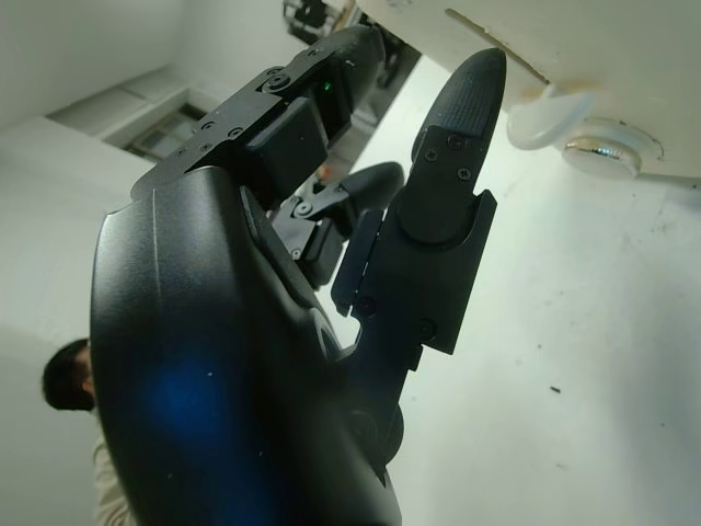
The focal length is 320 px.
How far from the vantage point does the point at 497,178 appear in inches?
10.54

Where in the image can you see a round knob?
[602,153]

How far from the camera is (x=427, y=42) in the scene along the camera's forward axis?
13.2 cm
